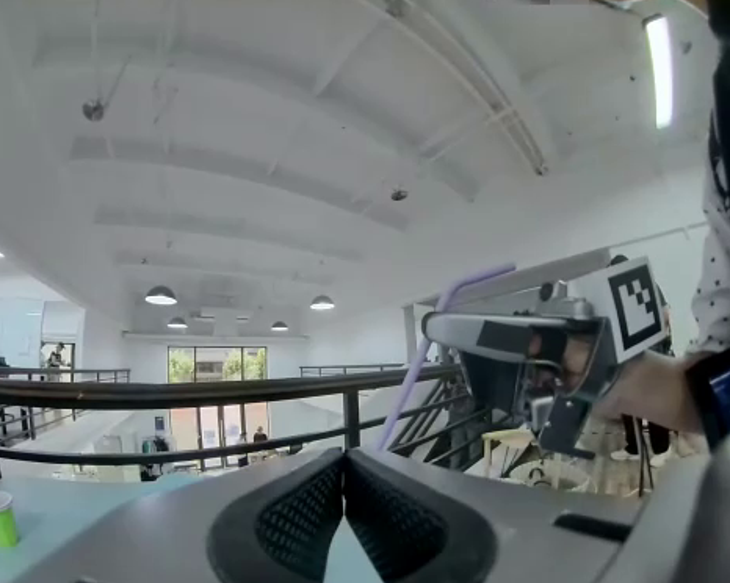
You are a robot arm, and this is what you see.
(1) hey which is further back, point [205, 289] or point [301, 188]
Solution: point [205, 289]
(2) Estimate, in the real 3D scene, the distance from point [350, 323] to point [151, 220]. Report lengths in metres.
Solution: 5.14
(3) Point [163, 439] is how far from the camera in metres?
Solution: 4.98
